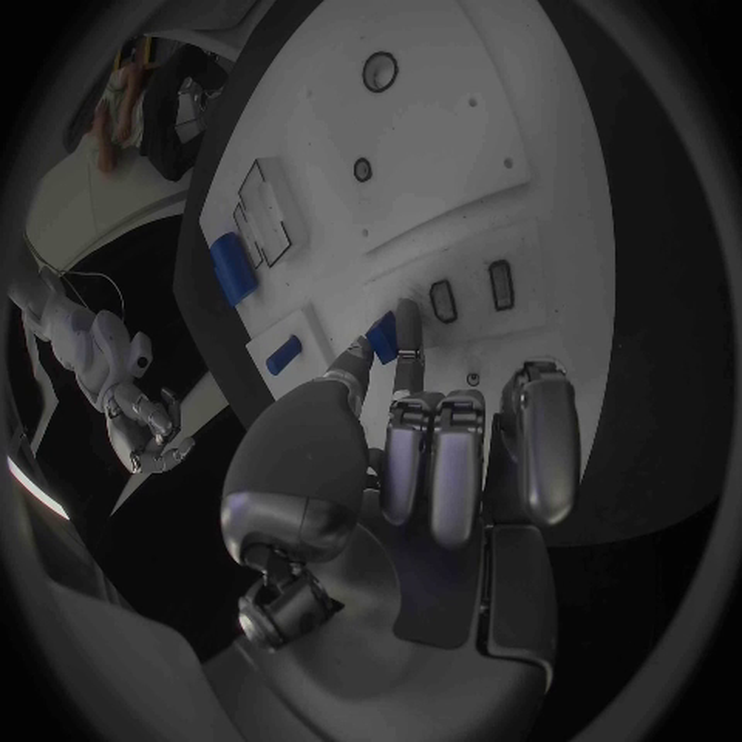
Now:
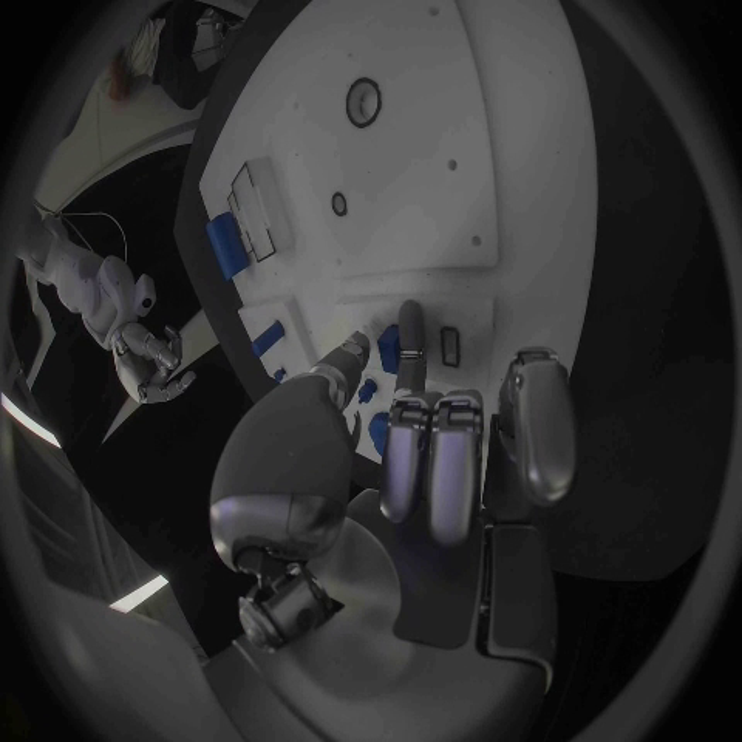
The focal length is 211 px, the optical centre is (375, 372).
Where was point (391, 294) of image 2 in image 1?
[427, 252]
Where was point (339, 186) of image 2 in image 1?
[361, 152]
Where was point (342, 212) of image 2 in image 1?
[366, 177]
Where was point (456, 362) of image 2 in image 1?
[510, 302]
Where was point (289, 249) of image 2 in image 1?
[304, 247]
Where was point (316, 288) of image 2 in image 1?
[336, 281]
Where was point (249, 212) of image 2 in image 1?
[259, 216]
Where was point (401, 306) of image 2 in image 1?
[443, 255]
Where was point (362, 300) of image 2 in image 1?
[395, 269]
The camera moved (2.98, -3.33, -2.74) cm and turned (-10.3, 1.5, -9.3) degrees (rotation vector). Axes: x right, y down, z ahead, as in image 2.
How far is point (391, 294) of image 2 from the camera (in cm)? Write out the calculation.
Match in image 1: (427, 252)
Lens distortion: too large to triangulate
Depth by eye ~ 13.8 cm
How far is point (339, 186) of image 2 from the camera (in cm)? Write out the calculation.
Match in image 1: (361, 152)
Lens distortion: too large to triangulate
Depth by eye ~ 10.8 cm
